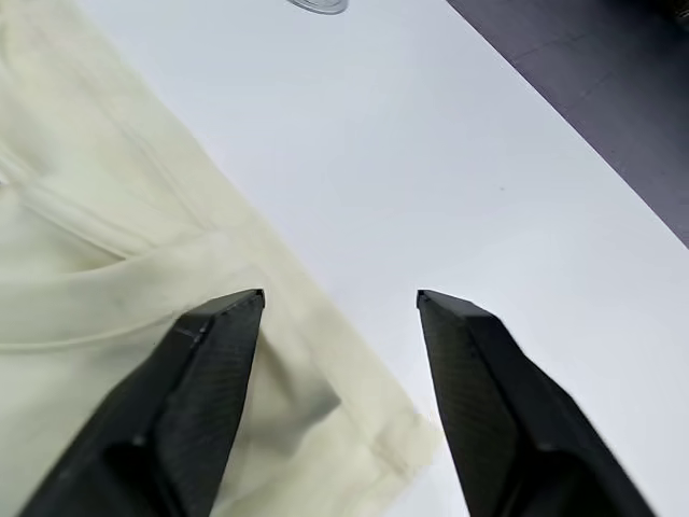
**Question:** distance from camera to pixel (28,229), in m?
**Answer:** 0.099 metres

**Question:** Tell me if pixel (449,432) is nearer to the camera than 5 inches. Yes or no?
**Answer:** yes

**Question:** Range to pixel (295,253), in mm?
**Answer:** 135 millimetres

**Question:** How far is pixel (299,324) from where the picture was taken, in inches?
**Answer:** 4.7 inches

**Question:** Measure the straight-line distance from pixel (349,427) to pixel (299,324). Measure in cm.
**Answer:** 3.8 centimetres

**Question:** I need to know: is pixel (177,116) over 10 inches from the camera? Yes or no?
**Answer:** no

